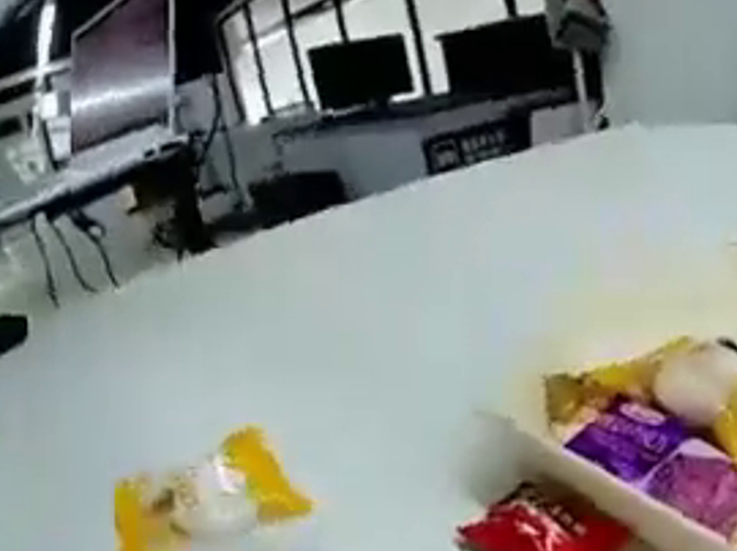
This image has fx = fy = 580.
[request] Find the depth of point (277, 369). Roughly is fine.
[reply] ~13 inches
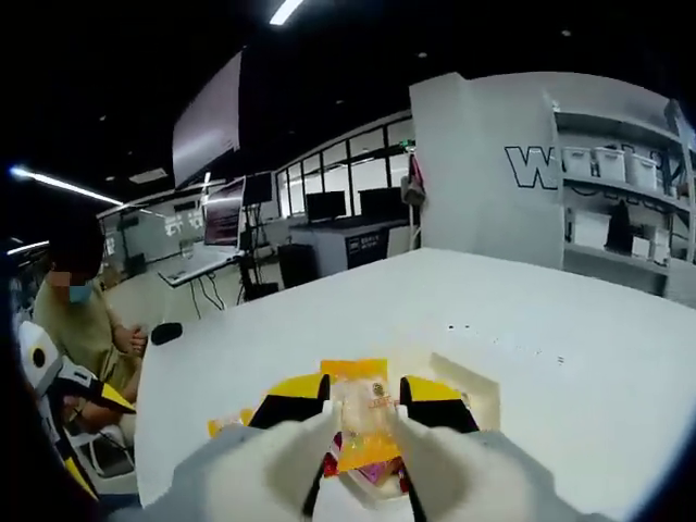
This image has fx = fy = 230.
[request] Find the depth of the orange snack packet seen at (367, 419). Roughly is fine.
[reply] ~4 inches
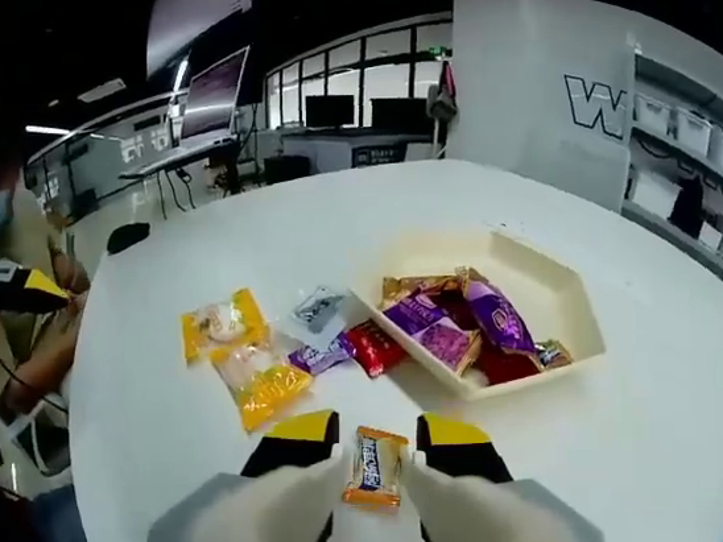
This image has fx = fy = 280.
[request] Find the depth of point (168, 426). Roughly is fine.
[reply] ~5 inches
